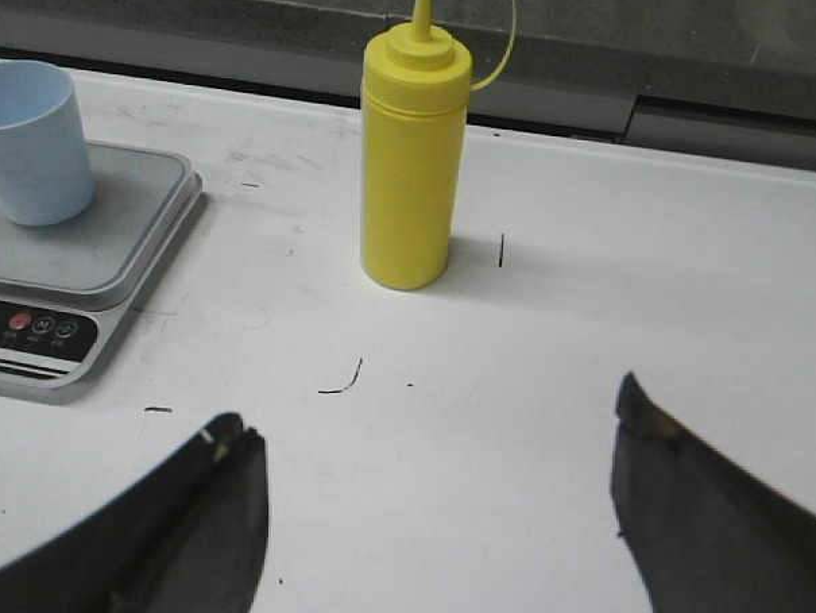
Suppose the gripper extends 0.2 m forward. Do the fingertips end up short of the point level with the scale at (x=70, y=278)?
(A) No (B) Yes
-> B
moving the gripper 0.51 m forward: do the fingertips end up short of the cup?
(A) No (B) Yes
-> A
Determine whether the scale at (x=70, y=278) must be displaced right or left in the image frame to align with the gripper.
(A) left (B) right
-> B
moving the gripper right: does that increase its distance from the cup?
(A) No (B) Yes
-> B
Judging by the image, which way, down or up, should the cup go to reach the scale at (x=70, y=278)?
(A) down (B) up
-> A
